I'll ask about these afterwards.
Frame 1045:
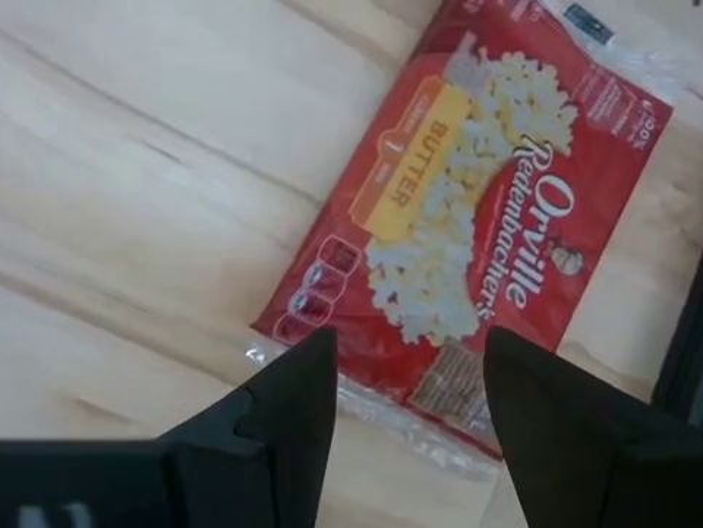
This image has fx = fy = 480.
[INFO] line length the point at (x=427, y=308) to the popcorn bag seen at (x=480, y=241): 3.1 cm
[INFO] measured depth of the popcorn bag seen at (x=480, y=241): 16.8 cm
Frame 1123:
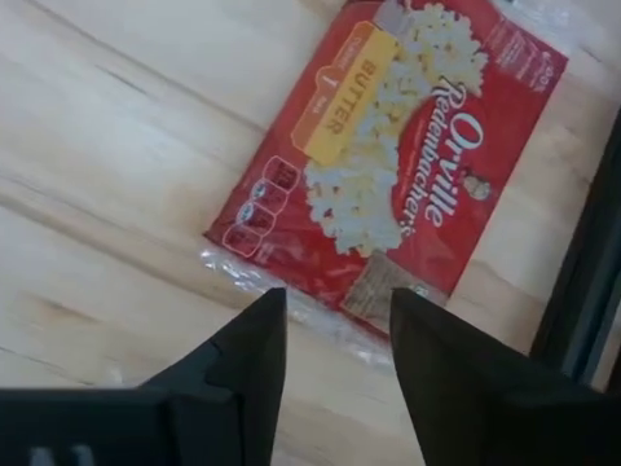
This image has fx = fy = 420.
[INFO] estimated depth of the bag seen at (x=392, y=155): 17.1 cm
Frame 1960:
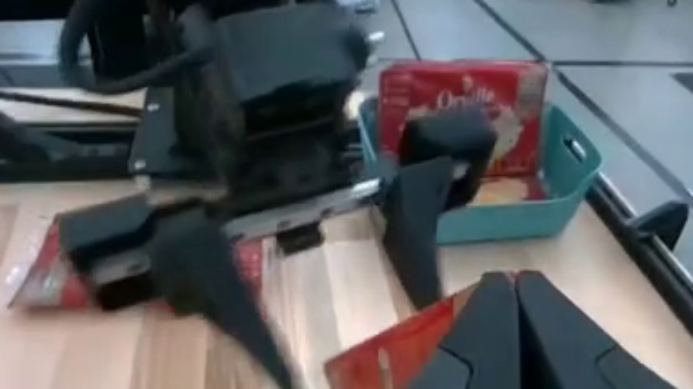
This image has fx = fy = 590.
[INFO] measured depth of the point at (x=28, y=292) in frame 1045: 15.5 cm
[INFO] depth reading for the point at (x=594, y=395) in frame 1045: 7.0 cm
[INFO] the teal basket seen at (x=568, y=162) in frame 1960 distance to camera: 52.9 cm
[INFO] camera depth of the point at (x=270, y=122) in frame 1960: 23.1 cm
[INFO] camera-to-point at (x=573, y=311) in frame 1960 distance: 8.3 cm
